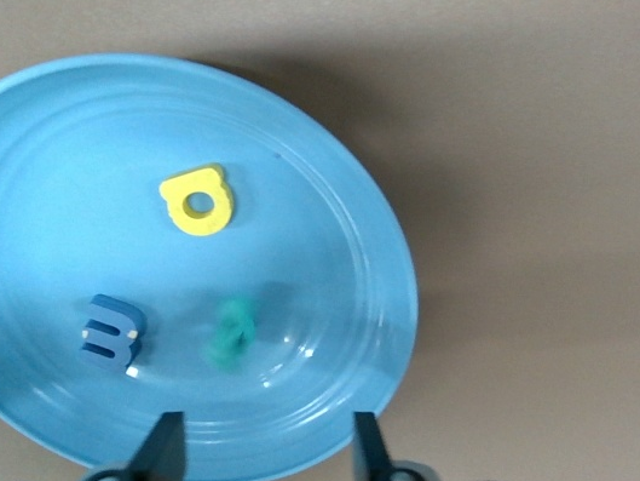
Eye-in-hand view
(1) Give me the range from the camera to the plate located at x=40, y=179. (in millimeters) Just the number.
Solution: 171
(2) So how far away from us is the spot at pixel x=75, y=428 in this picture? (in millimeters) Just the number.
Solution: 214
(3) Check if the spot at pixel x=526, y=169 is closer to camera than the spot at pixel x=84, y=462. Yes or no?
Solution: Yes
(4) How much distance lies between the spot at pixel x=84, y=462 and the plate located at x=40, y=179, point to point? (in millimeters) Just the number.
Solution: 135
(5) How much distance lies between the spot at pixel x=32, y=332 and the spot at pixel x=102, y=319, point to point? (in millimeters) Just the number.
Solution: 34
